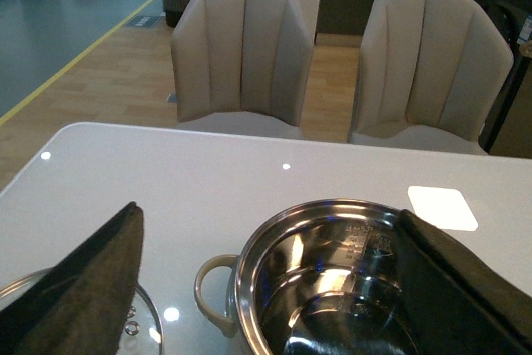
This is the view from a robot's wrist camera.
To point straight at the pot located at (313, 291), the robot's hand shifts in its camera picture down.
To reach the pot located at (313, 291), the hand has to go right.
The forward offset of the pot located at (313, 291) from the gripper's fingertips along the tool axis is 205mm.
